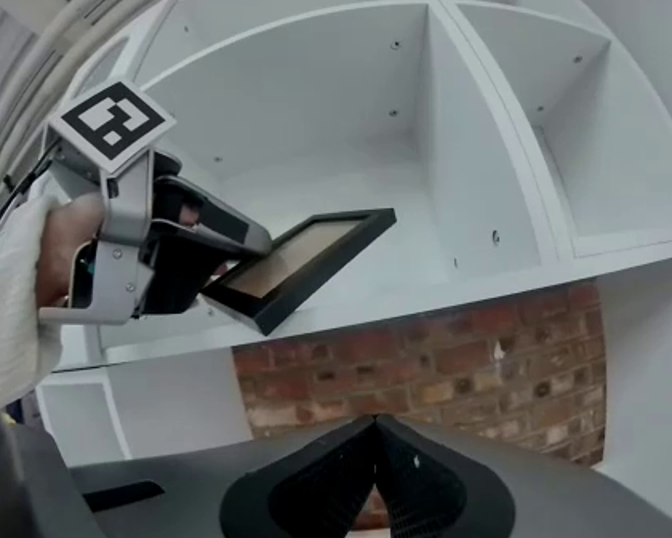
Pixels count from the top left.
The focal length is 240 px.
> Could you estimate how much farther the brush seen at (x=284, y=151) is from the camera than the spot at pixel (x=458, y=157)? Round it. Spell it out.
Can't see any brush
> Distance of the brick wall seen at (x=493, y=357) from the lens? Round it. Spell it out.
Thirty-seven centimetres
